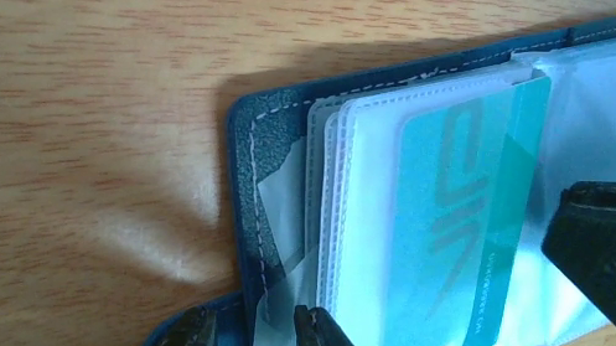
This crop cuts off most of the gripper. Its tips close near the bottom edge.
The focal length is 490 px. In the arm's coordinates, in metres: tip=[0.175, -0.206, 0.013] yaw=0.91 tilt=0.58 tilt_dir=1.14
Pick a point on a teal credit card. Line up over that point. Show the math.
Teal credit card: at (470, 153)
Where the gripper would land: (248, 327)
Offset right in the picture: about 0.051 m
Offset up in the picture: about 0.031 m
Picture right, in the arm's axes = (cos(yaw), sin(yaw)) = (cos(0.91), sin(0.91)) = (0.614, 0.790)
Picture up, in the arm's axes = (-sin(yaw), cos(yaw)) = (-0.790, 0.614)
Move = offset right * picture right + offset up * picture up = 0.051 * (0.614, 0.790) + 0.031 * (-0.790, 0.614) = (0.007, 0.059) m
Target = tip + move = (0.175, -0.206) + (0.007, 0.059) = (0.182, -0.147) m
Distance to move = sqrt(0.007^2 + 0.059^2) = 0.059 m
Lined up before the move (within 0.02 m)? 0.059 >= 0.02, so no
